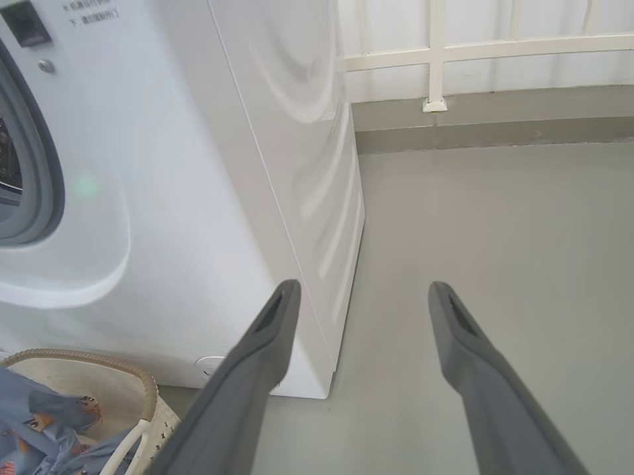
I want to know how far point (511, 329) is from the white railing at (434, 53).
1: 685 millimetres
2: 391 millimetres
3: 127 millimetres
4: 223 millimetres
Answer: 1
Estimate the distance from the camera to the white railing at (434, 53).
1: 410 millimetres
2: 779 millimetres
Answer: 2
How far from the camera would you say point (155, 307) is?
1: 330 millimetres
2: 1024 millimetres
3: 481 millimetres
4: 702 millimetres
Answer: 1
Please tell me the depth of point (397, 327) as seen from the camera.
1: 483 millimetres
2: 289 millimetres
3: 806 millimetres
4: 1345 millimetres
Answer: 1
Distance of point (4, 43) from the lens?
1: 415 millimetres
2: 196 millimetres
3: 93 millimetres
Answer: 2
Along the viewing direction, how far away is point (592, 297)?
1: 435 millimetres
2: 213 millimetres
Answer: 1
